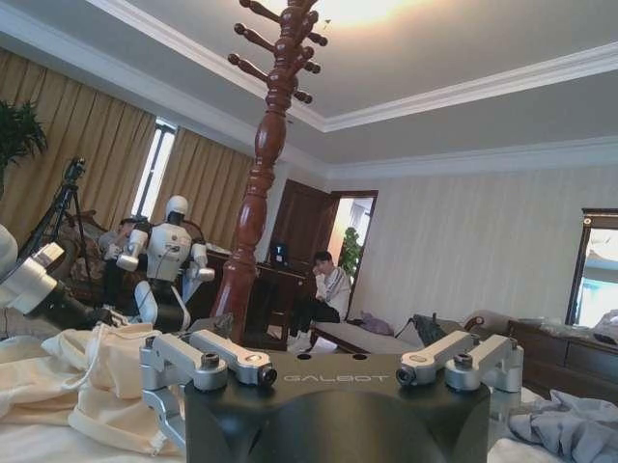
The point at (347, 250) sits 4.97 m from the camera.
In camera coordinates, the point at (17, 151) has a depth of 3.66 m.
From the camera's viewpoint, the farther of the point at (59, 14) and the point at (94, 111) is the point at (94, 111).
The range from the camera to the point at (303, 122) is 4.12 m.
